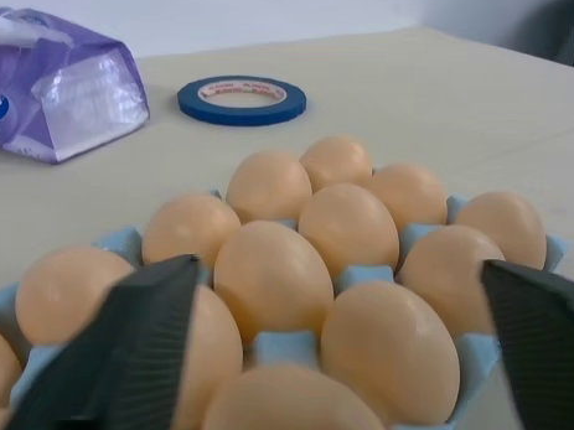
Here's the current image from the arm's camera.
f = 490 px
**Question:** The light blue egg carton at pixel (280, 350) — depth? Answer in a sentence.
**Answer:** The depth of the light blue egg carton at pixel (280, 350) is 15.1 centimetres.

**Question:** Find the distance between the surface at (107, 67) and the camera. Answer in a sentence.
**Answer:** Looking through the camera, the surface at (107, 67) is about 35.6 centimetres away.

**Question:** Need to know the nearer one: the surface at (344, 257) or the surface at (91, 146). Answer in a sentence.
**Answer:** Of the two, the surface at (344, 257) and the surface at (91, 146), the one nearest the camera is the surface at (344, 257).

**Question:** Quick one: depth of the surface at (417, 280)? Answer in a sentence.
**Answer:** Looking through the camera, the surface at (417, 280) is about 18.4 centimetres away.

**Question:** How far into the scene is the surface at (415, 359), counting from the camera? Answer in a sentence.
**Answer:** From the lens, the surface at (415, 359) is about 13.6 centimetres away.

